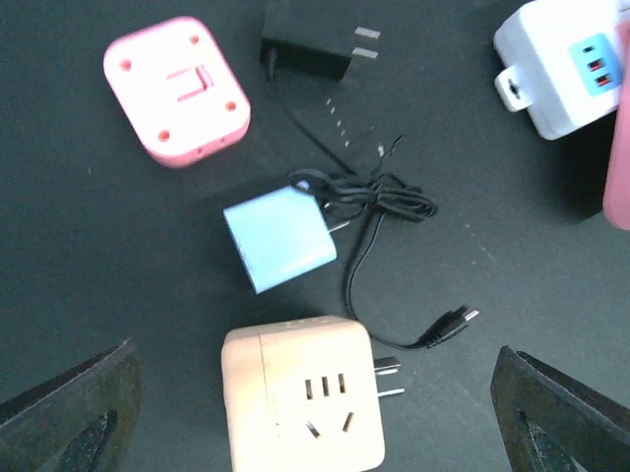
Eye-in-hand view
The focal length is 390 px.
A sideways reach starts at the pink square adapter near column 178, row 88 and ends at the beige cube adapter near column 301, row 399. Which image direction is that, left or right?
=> right
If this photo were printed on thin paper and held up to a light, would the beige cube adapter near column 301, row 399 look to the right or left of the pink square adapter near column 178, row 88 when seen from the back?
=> left
